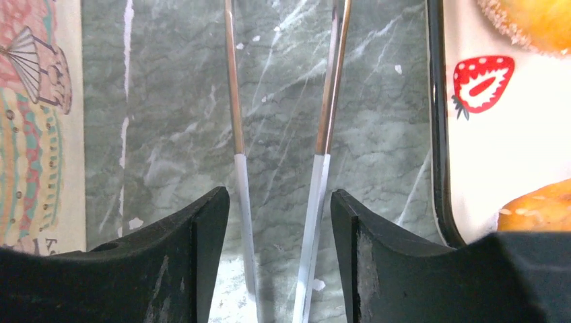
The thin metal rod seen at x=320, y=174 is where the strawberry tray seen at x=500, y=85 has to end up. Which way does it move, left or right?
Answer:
Left
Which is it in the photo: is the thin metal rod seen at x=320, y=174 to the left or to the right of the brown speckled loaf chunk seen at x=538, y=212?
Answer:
Left
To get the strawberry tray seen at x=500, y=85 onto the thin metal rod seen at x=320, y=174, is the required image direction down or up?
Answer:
Down
